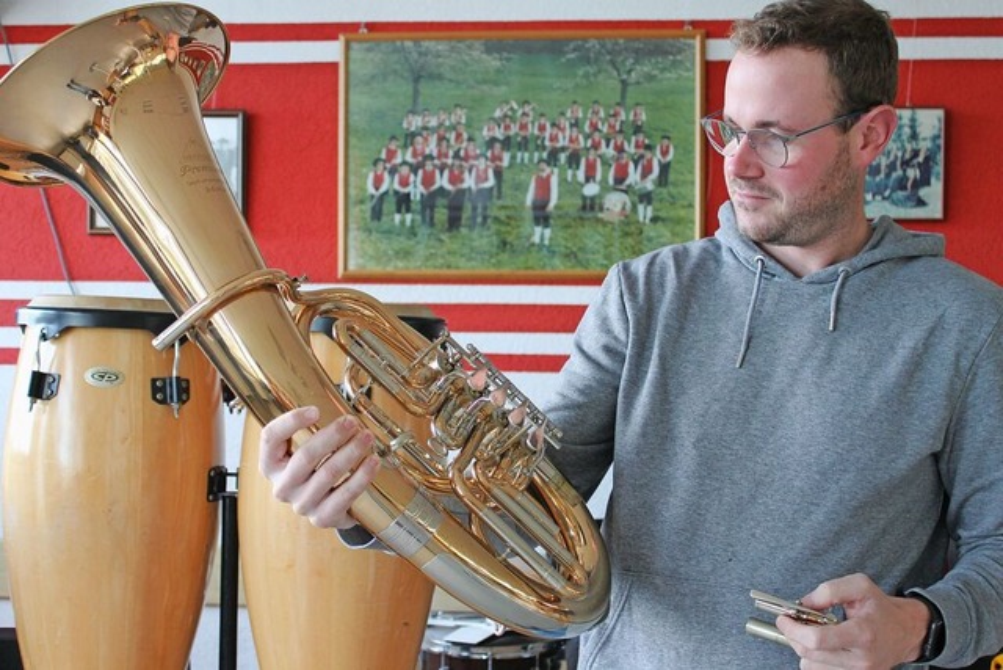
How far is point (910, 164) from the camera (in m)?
3.256
